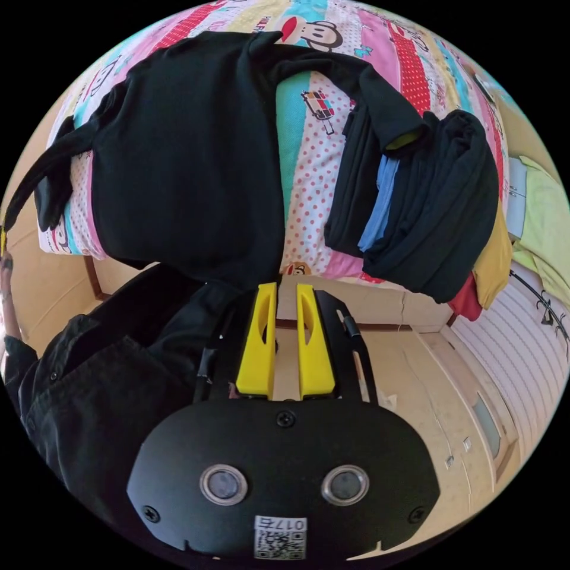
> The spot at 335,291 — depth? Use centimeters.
121.2cm
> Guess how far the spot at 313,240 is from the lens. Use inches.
11.8in
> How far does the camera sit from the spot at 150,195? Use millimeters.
214mm
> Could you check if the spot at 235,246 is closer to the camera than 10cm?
no
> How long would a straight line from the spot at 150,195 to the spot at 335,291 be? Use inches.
47.0in
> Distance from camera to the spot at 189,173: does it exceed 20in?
no
